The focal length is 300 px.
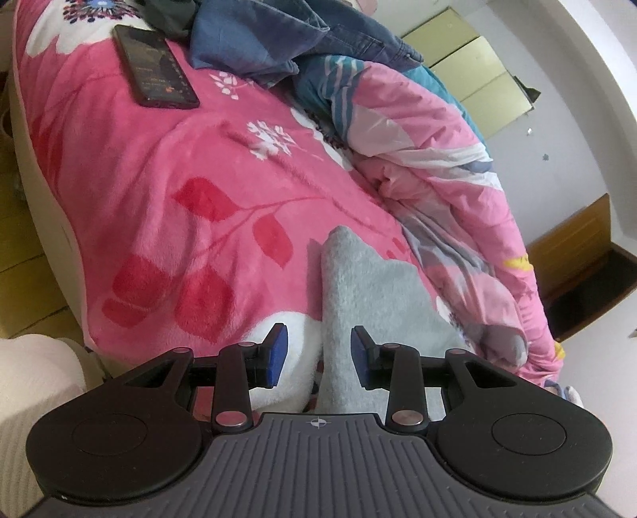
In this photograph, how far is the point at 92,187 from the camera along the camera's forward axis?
0.178m

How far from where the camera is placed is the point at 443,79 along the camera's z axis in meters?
1.802

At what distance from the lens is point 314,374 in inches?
8.17

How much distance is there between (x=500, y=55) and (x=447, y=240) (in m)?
2.527

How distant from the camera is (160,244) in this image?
183 mm

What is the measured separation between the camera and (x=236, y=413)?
6.0 cm

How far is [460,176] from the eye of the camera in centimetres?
56.7

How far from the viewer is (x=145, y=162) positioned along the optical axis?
184 mm

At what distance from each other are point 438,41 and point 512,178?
135.1 cm

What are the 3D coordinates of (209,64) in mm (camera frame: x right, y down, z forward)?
(-151, -269, 325)

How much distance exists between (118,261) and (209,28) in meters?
0.334

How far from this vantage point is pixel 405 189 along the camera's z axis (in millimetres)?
609

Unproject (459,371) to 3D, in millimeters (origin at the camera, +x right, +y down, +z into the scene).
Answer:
(41, 32, 75)

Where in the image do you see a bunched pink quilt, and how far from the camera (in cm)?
(438, 159), 54.6 cm

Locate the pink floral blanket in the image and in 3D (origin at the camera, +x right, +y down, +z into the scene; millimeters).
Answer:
[167, 167], at (-113, -69, 194)

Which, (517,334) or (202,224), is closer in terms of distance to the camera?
(202,224)

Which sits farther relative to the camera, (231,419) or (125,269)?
(125,269)

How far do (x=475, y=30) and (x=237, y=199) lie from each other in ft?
8.238

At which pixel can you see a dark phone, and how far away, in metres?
(155, 67), 0.226 metres

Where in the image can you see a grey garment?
(370, 287)

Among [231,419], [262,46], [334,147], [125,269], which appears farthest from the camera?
[334,147]
